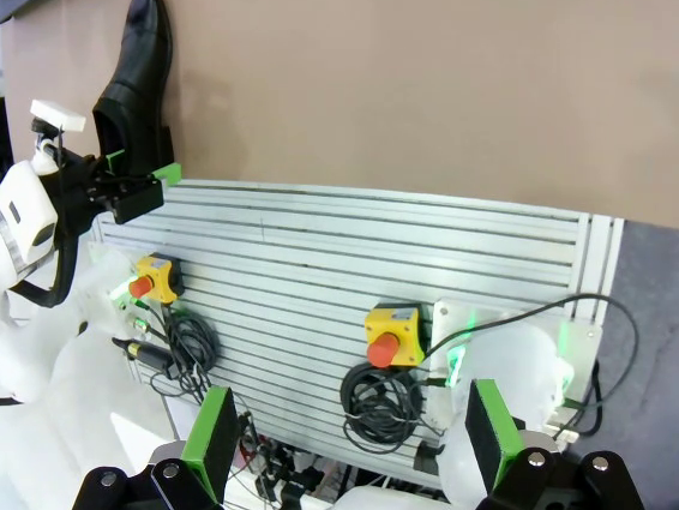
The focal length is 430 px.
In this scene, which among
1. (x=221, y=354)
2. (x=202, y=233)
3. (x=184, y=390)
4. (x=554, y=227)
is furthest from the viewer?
(x=184, y=390)

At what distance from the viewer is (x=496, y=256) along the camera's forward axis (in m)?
0.55

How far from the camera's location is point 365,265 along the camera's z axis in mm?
646

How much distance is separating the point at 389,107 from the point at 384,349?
31.4 cm

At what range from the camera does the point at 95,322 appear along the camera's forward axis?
80.0cm

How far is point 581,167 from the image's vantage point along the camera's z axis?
34.7 centimetres

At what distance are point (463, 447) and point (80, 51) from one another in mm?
769

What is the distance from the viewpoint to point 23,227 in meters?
0.30

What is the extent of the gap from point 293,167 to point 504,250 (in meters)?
0.29

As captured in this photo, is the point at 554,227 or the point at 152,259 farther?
the point at 152,259

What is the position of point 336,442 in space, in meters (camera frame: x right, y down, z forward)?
(-0.007, 0.377, 0.821)

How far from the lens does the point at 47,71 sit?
2.009 feet

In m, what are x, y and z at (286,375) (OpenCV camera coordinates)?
(-0.104, 0.232, 0.814)

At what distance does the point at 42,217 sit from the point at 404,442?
2.202ft

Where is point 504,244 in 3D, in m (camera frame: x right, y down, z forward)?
(0.215, -0.015, 0.540)

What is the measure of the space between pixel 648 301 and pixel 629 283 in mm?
97

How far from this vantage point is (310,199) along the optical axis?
64.6 cm

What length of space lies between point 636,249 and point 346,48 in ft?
3.73

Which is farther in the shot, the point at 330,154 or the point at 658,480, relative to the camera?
the point at 658,480

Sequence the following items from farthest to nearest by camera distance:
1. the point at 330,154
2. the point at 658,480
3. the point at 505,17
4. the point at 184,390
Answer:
the point at 658,480, the point at 184,390, the point at 330,154, the point at 505,17

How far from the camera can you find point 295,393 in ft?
2.70

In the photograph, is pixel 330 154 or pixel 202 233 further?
pixel 202 233

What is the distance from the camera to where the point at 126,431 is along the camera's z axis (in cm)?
106.6
